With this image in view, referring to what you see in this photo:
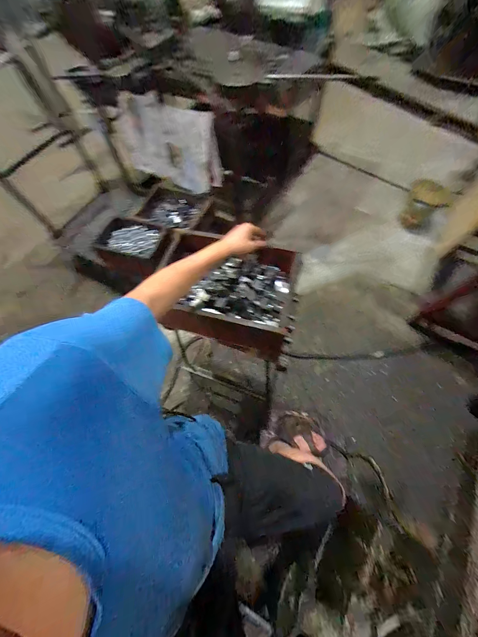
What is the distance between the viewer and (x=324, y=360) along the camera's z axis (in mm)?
1354

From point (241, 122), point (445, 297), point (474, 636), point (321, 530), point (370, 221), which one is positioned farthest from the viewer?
point (370, 221)

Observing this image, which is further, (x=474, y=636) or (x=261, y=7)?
(x=261, y=7)

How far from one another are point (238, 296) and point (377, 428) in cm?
111.5

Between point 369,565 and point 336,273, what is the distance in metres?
1.42

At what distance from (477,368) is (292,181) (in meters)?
1.65

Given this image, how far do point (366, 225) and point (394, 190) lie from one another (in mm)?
302

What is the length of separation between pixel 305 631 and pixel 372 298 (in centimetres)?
144.0

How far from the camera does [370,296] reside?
147.8cm

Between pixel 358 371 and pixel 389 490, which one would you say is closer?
pixel 389 490

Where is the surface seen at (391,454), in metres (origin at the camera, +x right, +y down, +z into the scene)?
(0.724, 0.652, 1.119)

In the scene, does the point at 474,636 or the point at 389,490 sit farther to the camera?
the point at 389,490

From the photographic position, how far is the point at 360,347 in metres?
1.34

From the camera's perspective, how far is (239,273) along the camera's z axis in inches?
24.06

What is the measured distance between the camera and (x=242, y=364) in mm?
1309

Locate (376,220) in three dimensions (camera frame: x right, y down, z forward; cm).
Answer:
(117.0, -82.6, 200.9)

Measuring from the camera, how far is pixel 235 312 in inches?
22.99

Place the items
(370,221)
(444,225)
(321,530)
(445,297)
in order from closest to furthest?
(321,530) → (445,297) → (444,225) → (370,221)

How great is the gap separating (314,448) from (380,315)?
0.90m

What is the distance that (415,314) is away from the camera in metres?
1.35

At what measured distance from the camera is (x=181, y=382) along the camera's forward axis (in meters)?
1.29

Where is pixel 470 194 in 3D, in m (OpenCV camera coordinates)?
(1.349, -0.720, 1.375)

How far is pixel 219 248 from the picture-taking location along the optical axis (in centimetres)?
49.3
